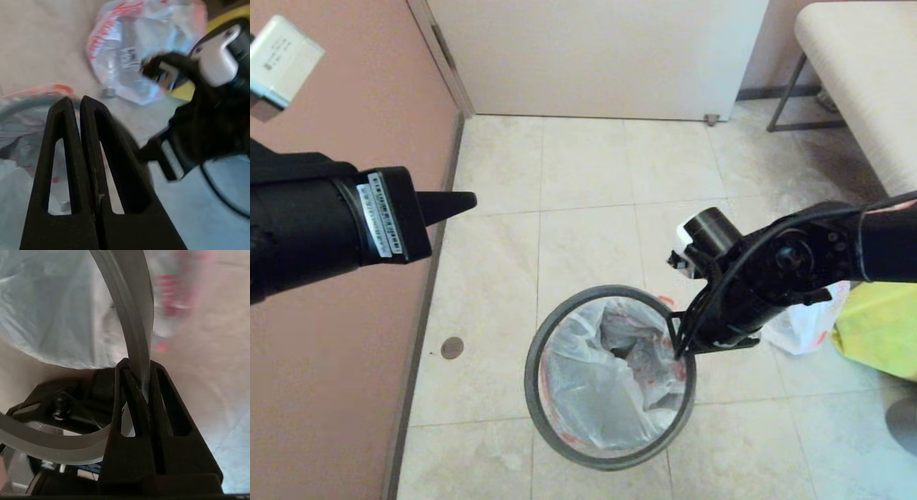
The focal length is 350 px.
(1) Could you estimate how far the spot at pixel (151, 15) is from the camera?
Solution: 805 mm
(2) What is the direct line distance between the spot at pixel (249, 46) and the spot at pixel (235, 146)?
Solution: 93 mm
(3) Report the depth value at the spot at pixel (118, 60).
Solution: 895 mm
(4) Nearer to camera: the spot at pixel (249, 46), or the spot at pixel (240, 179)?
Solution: The spot at pixel (249, 46)
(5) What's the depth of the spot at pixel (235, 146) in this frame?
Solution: 342 mm
